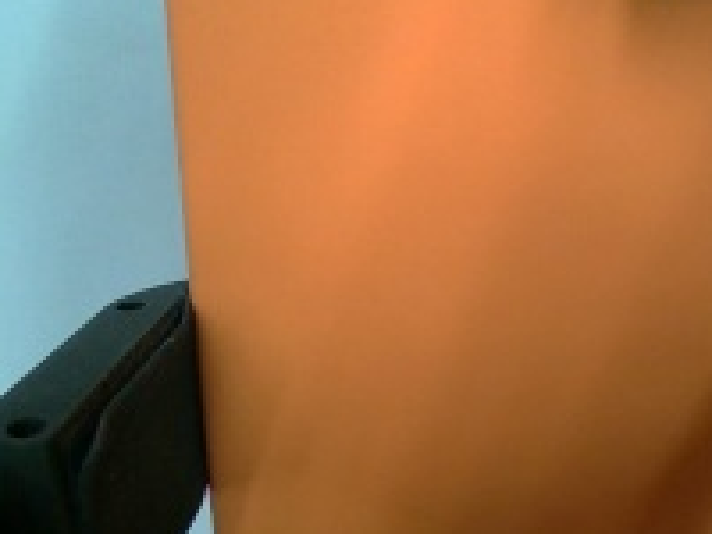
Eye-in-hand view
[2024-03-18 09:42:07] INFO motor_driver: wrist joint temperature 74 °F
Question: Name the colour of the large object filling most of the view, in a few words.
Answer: Orange

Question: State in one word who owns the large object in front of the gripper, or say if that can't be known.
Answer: Unknown

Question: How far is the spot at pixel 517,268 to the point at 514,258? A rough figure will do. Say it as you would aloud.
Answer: one millimetre

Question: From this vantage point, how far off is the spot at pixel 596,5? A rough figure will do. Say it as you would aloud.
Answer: seventy-three millimetres

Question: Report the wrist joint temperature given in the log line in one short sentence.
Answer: The wrist joint temperature is 74 °F.

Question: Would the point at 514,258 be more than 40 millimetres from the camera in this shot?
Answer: yes

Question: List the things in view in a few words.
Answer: Gripper finger, large close-up object, plain background

